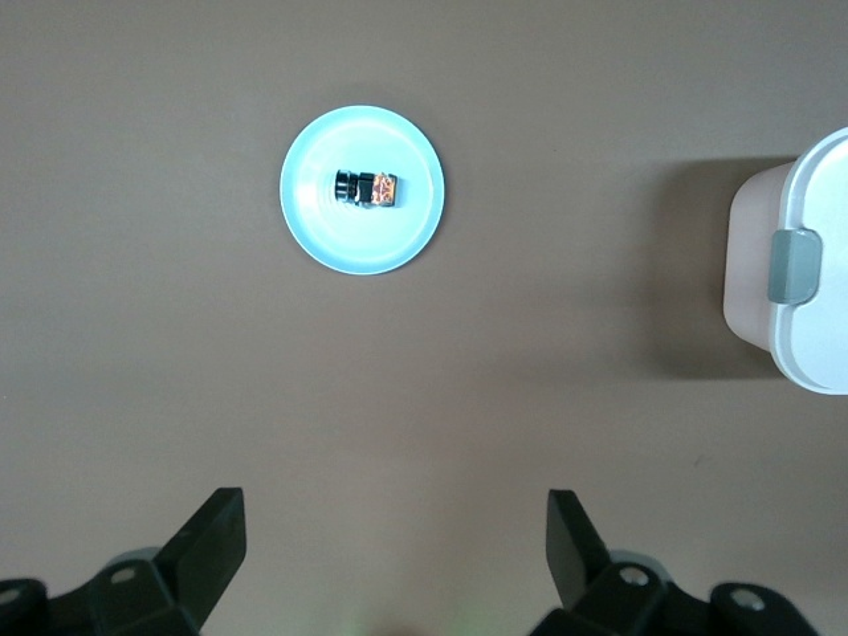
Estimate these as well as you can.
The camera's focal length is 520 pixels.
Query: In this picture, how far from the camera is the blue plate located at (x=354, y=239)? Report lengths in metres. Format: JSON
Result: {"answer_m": 0.597}
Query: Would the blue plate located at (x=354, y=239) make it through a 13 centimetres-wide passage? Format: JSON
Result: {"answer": false}
